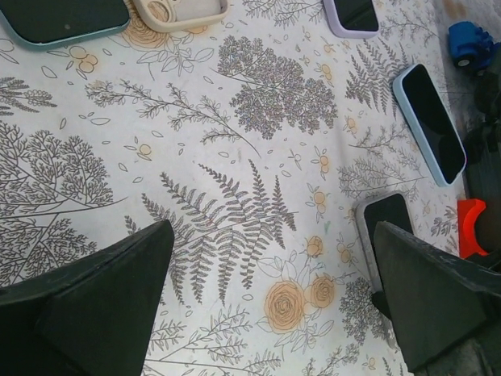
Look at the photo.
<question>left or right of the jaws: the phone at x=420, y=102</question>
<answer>right</answer>
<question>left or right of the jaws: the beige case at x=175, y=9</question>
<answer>left</answer>
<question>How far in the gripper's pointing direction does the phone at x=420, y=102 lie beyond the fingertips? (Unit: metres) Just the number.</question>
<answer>0.264</answer>
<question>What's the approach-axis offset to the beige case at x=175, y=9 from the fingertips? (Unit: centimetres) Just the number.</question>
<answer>18.5</answer>
